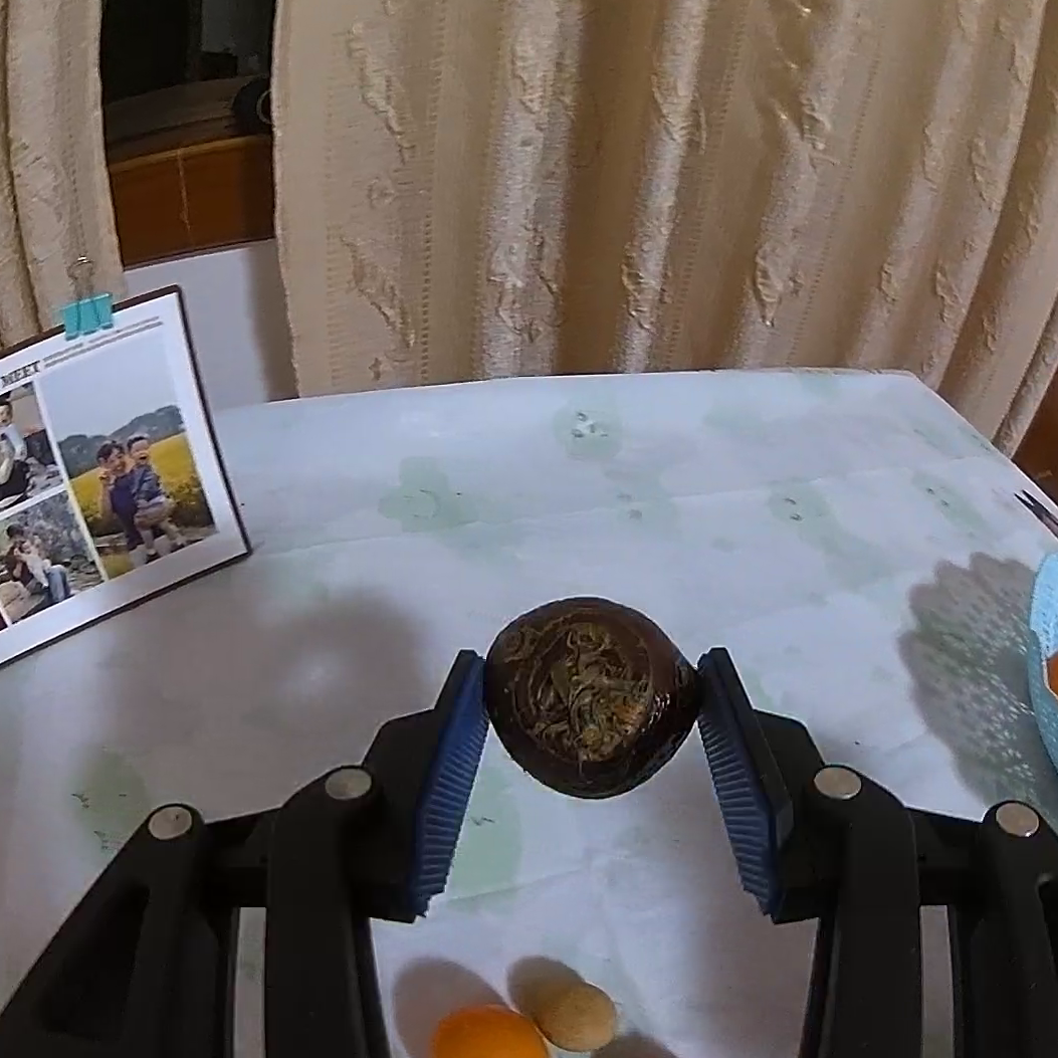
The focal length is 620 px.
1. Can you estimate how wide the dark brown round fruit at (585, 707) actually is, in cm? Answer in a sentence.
To grasp the dark brown round fruit at (585, 707), the gripper must open about 3.8 centimeters.
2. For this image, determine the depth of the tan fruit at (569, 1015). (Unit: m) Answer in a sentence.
The tan fruit at (569, 1015) lies at roughly 0.144 meters from the camera.
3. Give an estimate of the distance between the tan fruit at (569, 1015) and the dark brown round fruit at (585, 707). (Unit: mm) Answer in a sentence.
Measured point to point, the tan fruit at (569, 1015) and the dark brown round fruit at (585, 707) are 127 millimeters apart.
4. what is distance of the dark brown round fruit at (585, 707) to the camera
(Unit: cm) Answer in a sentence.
In this image, the depth of the dark brown round fruit at (585, 707) is roughly 10.7 centimeters.
